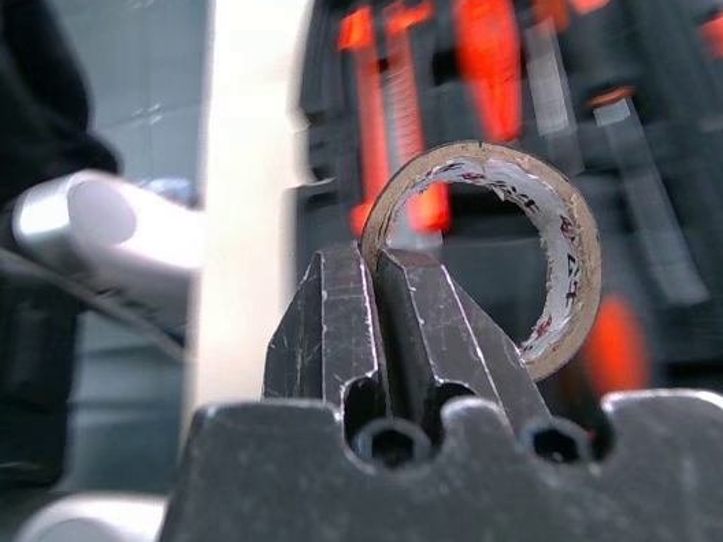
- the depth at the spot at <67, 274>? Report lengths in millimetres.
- ~413 mm
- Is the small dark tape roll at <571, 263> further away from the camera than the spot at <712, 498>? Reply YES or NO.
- YES
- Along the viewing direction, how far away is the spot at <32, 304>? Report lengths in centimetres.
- ~37.4 cm
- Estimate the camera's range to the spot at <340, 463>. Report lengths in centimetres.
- ~5.0 cm
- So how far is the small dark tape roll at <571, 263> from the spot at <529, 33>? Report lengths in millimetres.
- ~169 mm
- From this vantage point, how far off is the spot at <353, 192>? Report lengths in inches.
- ~8.1 in
